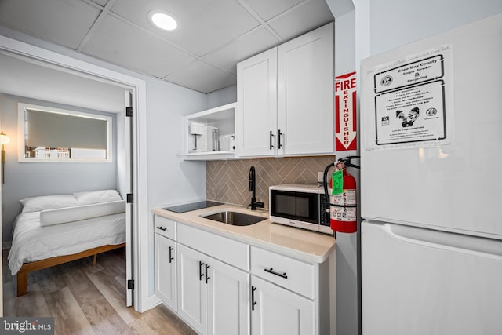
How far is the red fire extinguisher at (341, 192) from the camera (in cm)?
96.0
